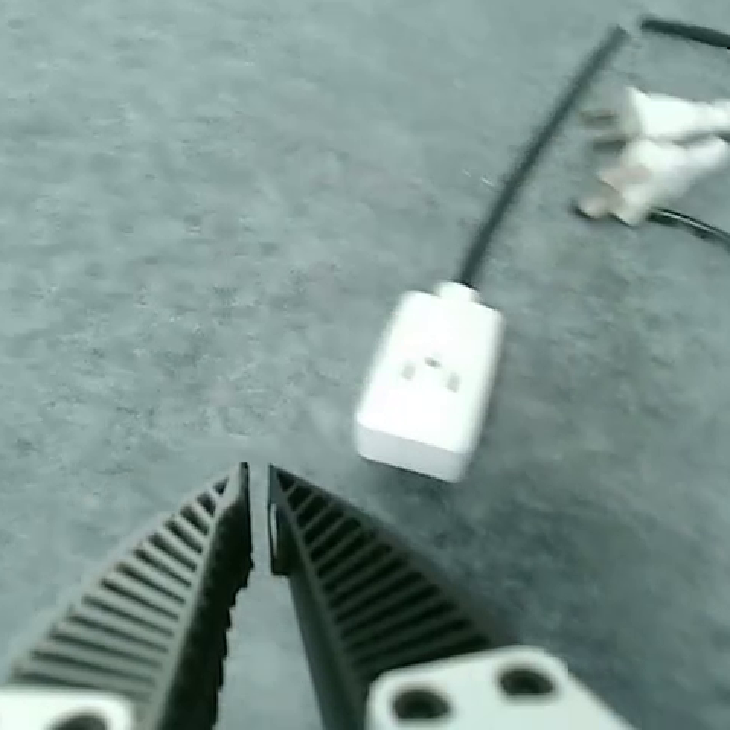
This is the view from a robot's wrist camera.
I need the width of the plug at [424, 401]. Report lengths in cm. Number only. 3.1
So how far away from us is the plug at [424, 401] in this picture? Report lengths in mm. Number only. 173
